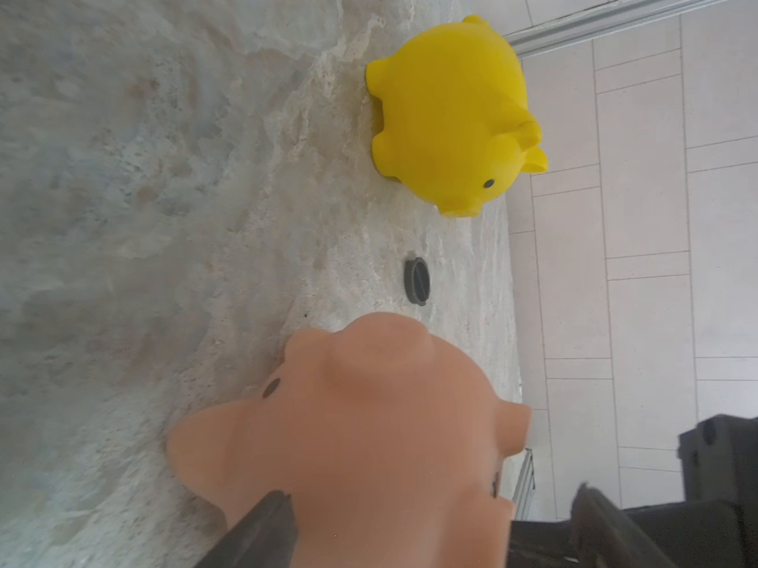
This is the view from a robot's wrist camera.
the yellow piggy bank distance from fingertips ... 197 mm
